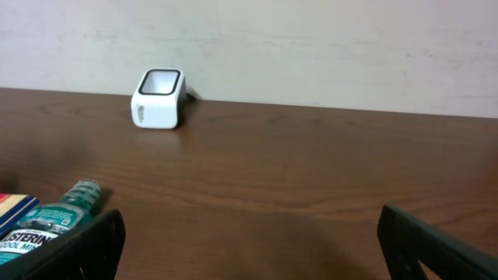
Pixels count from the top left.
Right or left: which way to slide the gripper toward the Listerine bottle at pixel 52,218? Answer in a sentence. Compared with the jaws, the Listerine bottle at pixel 52,218 is off to the left.
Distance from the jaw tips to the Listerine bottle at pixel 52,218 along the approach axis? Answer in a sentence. The fingertips would draw even with the Listerine bottle at pixel 52,218 after a forward move of 0.117m.
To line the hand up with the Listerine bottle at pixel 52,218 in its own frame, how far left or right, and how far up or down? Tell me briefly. It's 0.191m left and 0.101m down in the gripper's frame.
